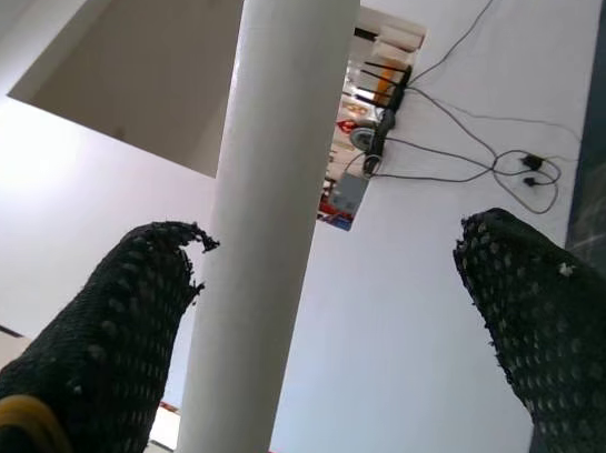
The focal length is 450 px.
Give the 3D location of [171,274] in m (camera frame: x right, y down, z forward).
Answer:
(-0.024, 0.009, 0.084)

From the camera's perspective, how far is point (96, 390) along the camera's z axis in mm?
61

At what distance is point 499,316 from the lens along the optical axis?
0.282ft

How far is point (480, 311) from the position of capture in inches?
3.65

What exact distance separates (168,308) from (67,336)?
2.1cm

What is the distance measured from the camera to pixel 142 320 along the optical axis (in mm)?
72

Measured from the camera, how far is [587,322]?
0.223ft

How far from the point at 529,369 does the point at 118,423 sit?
0.219ft

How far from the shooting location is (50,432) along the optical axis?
5.5 centimetres

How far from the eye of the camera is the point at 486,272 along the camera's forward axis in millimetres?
90

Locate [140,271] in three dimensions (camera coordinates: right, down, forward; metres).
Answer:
(-0.028, 0.008, 0.076)

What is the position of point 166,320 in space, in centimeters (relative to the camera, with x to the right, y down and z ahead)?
(-2.4, 1.7, 8.0)

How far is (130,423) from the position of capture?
67mm

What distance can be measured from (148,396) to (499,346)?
0.064m

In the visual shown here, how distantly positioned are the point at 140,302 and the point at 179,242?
18 mm

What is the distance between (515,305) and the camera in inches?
3.23
